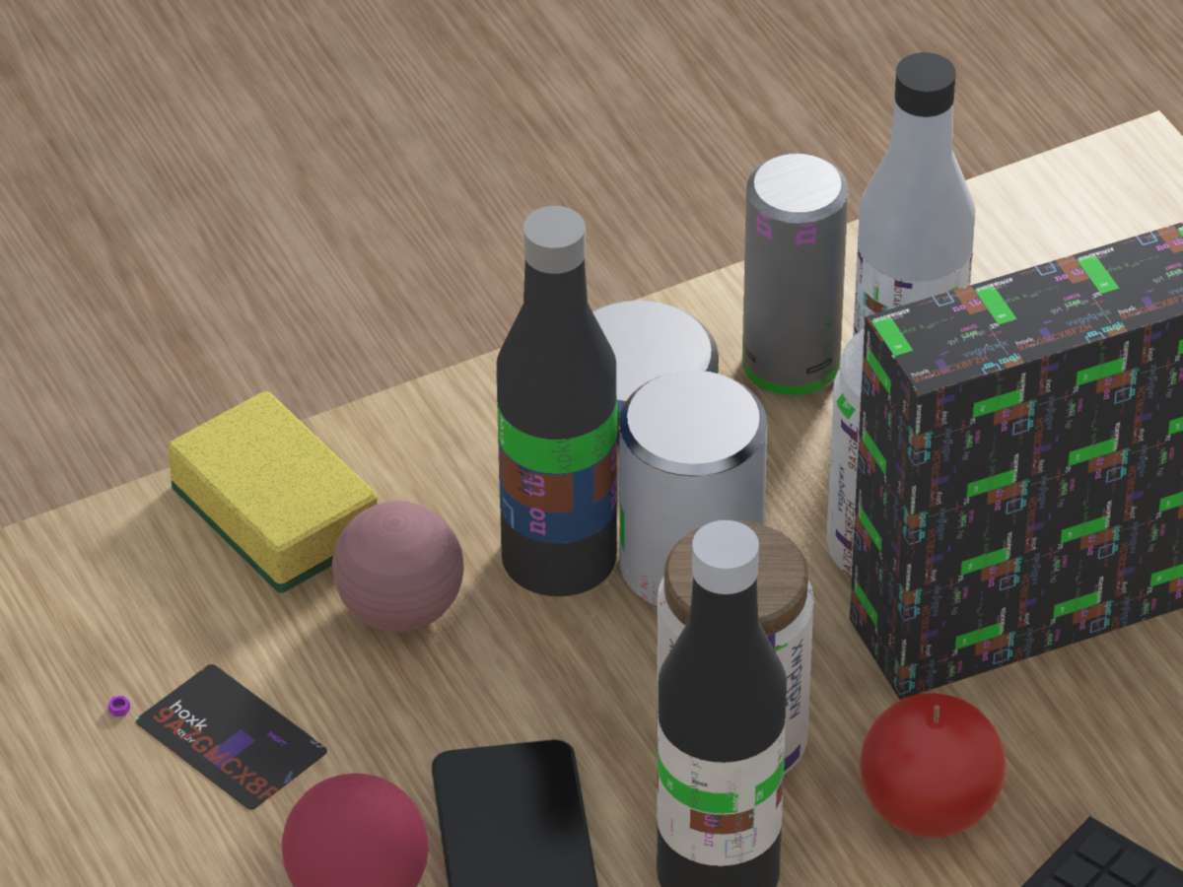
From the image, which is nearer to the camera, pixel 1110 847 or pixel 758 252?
pixel 1110 847

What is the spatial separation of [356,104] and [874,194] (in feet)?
5.41

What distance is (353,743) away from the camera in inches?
91.02

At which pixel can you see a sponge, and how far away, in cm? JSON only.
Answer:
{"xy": [268, 489], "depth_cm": 238.9}

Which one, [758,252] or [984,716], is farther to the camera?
[758,252]

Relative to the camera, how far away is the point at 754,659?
6.971 ft

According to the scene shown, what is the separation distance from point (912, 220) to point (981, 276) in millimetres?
201

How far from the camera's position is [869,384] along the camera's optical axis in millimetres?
2236

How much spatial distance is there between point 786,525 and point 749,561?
0.34m

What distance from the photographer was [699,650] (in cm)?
212.1

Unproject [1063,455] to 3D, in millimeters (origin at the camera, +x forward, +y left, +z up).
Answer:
(2249, -229, -6)

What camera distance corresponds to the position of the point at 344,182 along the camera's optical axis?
153.60 inches

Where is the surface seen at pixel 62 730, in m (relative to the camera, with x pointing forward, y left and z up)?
(2.319, 0.265, -0.144)

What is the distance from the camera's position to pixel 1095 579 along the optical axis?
2326 mm

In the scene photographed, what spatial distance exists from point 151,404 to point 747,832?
159.9 cm

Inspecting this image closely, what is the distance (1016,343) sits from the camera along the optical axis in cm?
220.1

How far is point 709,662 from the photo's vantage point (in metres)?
2.12

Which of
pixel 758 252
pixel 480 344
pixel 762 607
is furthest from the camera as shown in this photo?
pixel 480 344
